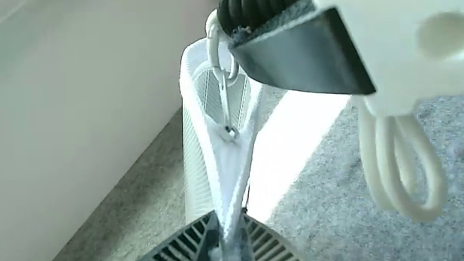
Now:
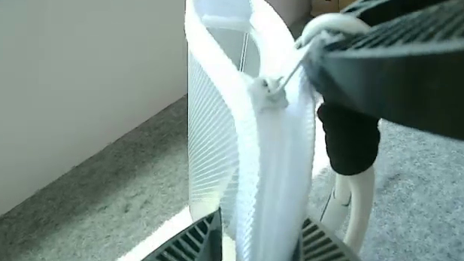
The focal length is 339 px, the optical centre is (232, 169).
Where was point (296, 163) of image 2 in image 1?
moved
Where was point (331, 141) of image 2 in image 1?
moved
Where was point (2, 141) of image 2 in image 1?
out of view
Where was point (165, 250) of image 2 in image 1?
on the gripper
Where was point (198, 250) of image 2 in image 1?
on the gripper
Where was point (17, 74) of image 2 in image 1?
out of view
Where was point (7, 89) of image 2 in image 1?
out of view
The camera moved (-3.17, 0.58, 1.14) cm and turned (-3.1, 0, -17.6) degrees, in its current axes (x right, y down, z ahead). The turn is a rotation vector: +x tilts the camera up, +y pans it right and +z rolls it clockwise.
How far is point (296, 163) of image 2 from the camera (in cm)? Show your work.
In image 1: it moved, so can't triangulate
Depth ~ 9.9 cm
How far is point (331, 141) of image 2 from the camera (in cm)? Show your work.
In image 1: it moved, so can't triangulate
Depth ~ 11.7 cm
